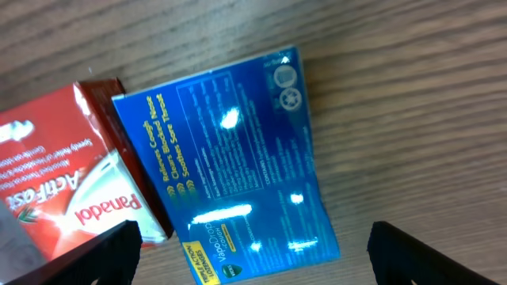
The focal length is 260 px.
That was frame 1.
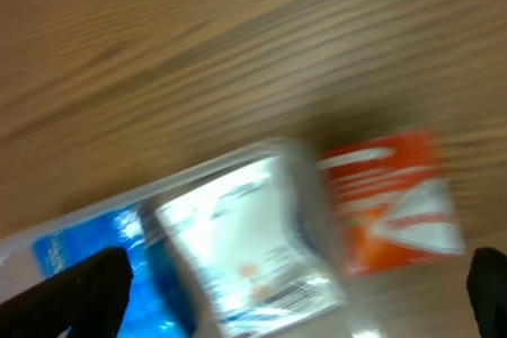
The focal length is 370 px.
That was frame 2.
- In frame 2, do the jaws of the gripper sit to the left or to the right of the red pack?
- left
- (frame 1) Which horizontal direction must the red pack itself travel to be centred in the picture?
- right
